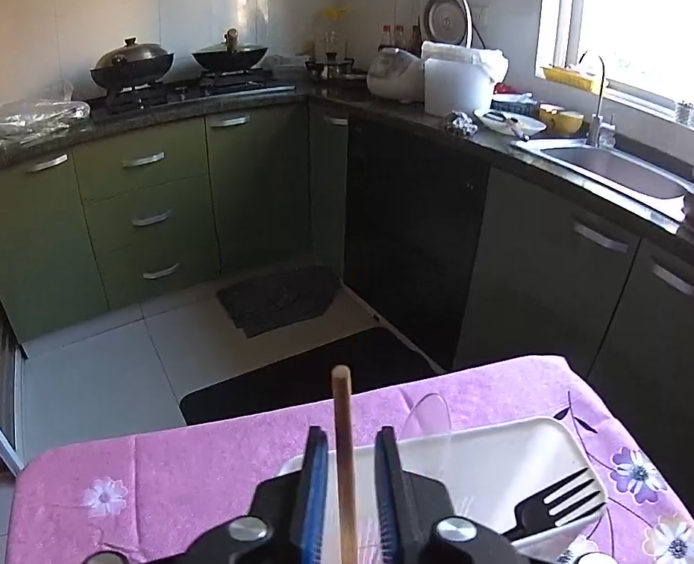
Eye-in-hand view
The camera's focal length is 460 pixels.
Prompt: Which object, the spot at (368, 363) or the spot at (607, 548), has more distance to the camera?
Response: It's the spot at (368, 363).

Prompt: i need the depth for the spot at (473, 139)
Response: Approximately 1.04 m.

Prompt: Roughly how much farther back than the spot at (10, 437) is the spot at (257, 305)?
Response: Looks like 0.74 m.

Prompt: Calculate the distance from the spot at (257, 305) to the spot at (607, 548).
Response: Estimated: 1.61 m.

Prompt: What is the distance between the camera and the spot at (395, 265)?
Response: It's about 1.48 m away.

